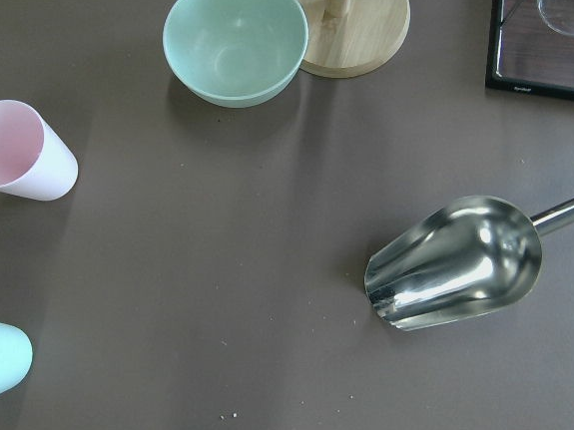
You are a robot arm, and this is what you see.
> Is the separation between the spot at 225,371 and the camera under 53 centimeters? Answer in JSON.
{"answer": true}
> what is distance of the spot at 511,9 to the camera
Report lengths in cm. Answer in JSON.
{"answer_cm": 46.7}
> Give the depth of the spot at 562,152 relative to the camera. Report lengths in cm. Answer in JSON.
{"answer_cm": 44.8}
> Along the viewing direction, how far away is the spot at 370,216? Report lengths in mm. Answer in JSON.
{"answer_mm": 438}
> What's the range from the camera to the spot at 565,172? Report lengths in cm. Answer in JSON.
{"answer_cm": 44.4}
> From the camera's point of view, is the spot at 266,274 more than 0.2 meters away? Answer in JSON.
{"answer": true}
